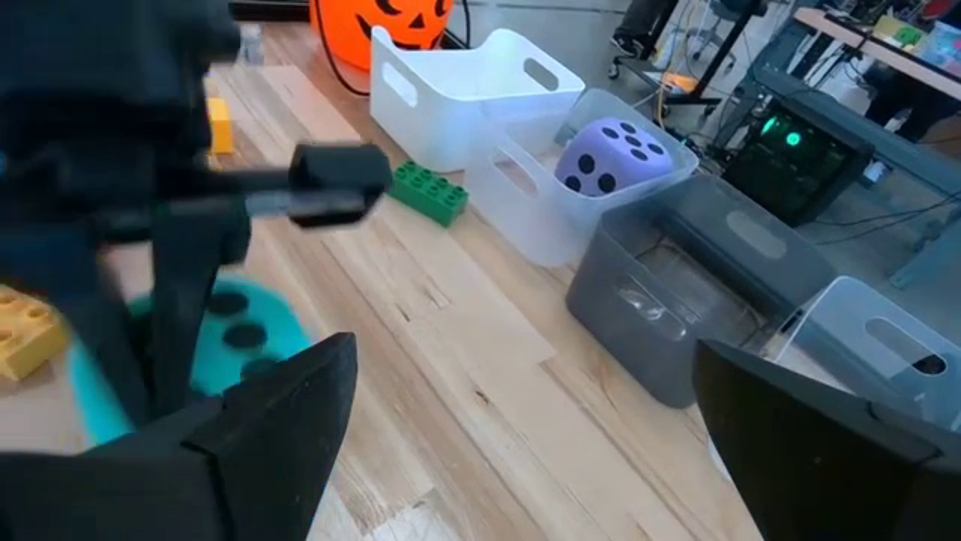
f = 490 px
In the left-right direction, the yellow brick at (x=225, y=132) is displaced from the claw by 8.3 inches to the left.
The left/right gap between the gripper fingers and the purple die at (x=616, y=157) measures 4.1 inches to the right.
In the camera picture, the jaws need to travel toward the yellow brick at (x=225, y=132) by going up.
The z-distance from the camera to the yellow brick at (x=225, y=132) is 15.0 inches.
Seen from the camera, the purple die at (x=616, y=157) lies at a depth of 16.4 inches.
